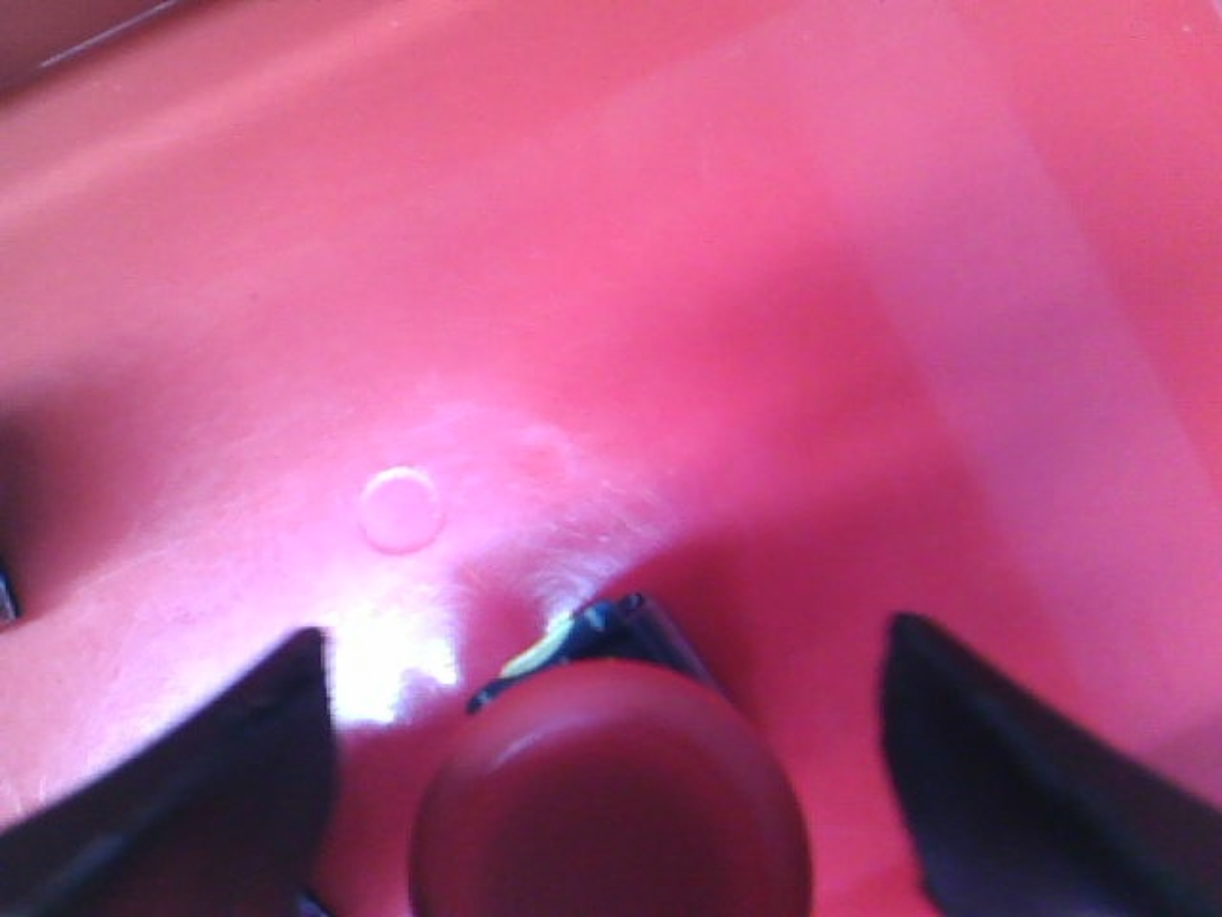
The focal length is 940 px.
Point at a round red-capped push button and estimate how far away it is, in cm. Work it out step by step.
Location: (608, 791)
Opposite edges: (430, 789), (789, 789)
Apparent size = 789 − 430 = 359 px
Real size ≈ 3.3 cm
Depth = focal length × real size ÷ apparent size = 940 × 3.3 ÷ 359 = 8.6 cm
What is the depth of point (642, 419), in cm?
16.7
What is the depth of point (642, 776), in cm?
8.2
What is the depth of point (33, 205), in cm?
17.8
